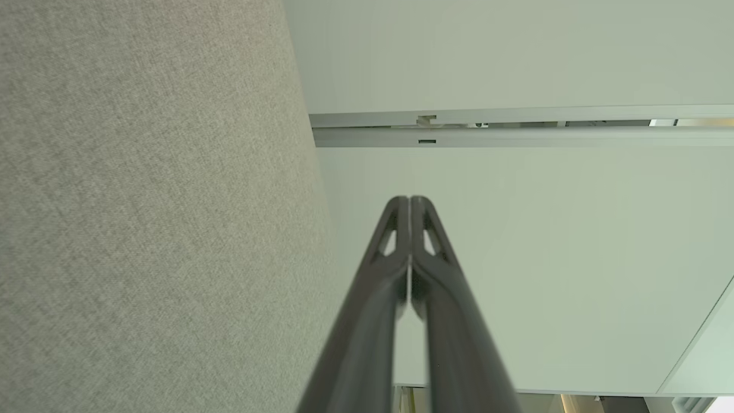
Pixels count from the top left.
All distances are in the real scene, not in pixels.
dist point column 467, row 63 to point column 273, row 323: 52.3 cm
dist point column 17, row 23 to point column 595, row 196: 83.8 cm
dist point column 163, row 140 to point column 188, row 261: 6.8 cm
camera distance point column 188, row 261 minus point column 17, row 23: 8.6 cm
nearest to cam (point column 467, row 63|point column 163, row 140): point column 163, row 140
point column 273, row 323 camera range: 31.2 cm
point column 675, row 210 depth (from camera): 70.2 cm
